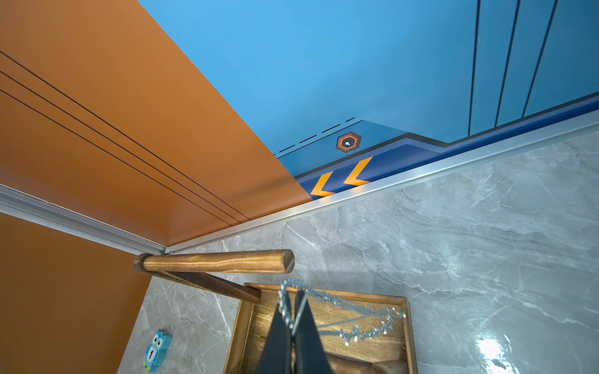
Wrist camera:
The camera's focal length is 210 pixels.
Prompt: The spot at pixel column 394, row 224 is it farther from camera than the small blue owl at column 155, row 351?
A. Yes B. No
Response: B. No

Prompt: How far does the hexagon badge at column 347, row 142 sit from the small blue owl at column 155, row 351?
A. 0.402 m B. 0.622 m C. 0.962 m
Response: B. 0.622 m

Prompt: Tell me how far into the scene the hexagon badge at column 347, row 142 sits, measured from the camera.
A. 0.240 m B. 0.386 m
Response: B. 0.386 m

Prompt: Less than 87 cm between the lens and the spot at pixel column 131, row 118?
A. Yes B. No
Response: A. Yes

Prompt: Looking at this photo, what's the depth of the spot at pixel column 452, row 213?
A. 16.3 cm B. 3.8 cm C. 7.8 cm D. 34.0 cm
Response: D. 34.0 cm

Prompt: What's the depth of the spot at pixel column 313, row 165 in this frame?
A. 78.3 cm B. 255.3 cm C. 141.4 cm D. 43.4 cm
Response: D. 43.4 cm

